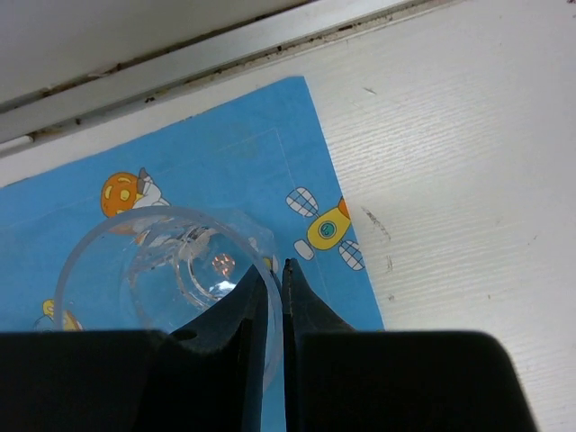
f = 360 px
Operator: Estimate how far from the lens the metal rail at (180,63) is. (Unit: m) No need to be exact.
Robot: 0.25 m
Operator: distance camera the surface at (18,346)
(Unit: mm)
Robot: 33 mm
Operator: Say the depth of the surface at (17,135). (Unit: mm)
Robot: 260 mm
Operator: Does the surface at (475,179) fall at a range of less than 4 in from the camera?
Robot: Nope
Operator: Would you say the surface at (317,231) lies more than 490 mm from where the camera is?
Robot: Nope
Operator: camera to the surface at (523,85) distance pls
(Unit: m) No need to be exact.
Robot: 0.22 m
